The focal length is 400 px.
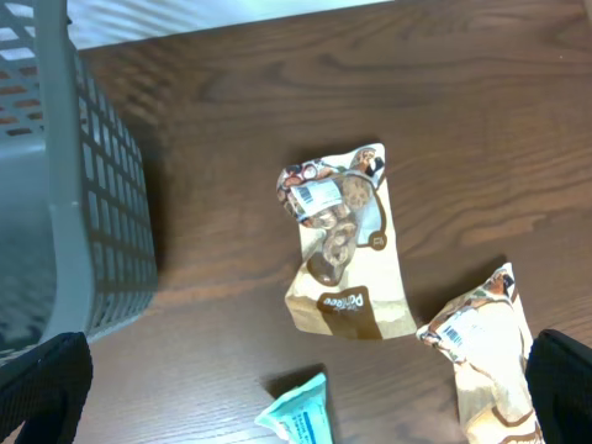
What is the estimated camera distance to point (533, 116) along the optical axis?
1.700 feet

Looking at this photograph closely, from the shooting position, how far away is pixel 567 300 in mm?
476

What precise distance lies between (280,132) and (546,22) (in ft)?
1.346

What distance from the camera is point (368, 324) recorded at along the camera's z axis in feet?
1.478

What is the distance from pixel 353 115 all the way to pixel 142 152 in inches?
10.70

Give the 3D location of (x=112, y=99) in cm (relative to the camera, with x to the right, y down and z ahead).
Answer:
(-23.5, -15.8, 52.1)

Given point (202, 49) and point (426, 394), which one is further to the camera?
point (202, 49)

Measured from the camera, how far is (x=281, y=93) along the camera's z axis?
0.522 metres

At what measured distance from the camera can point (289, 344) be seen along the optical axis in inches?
18.35

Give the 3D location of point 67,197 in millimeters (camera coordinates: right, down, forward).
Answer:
(-118, -12, 210)

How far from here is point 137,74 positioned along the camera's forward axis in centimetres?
52.6

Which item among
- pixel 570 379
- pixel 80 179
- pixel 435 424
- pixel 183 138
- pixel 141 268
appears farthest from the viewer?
pixel 183 138

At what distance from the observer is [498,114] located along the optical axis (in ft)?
1.702

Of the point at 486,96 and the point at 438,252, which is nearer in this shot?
the point at 438,252

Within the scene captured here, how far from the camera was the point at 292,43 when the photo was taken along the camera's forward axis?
0.535 m

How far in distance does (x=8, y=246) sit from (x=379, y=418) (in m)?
0.462

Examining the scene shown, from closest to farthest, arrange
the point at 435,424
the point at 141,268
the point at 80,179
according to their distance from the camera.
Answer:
the point at 80,179 < the point at 141,268 < the point at 435,424

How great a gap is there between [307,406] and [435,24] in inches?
20.31

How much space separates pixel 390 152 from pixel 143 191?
30.2 cm

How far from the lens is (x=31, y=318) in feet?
1.453

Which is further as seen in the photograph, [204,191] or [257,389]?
[204,191]

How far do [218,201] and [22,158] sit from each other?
0.233m

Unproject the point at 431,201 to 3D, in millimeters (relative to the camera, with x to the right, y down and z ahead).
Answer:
(170, -26, 497)
